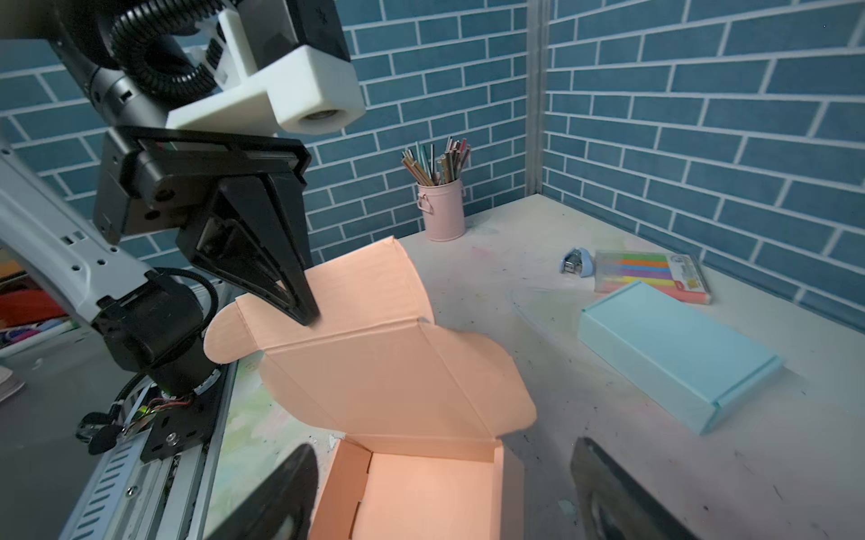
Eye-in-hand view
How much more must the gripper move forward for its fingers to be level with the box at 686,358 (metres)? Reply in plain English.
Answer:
In the pointing direction, the distance still to close between the jaws and the box at 686,358 is 0.18 metres.
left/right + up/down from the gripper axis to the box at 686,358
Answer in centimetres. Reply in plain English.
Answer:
The in-plane displacement from the gripper axis to the box at 686,358 amounts to 25 centimetres to the right and 11 centimetres down.
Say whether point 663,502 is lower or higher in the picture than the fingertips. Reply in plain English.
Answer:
In the picture, point 663,502 appears lower than the fingertips.
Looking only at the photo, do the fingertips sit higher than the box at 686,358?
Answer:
No.
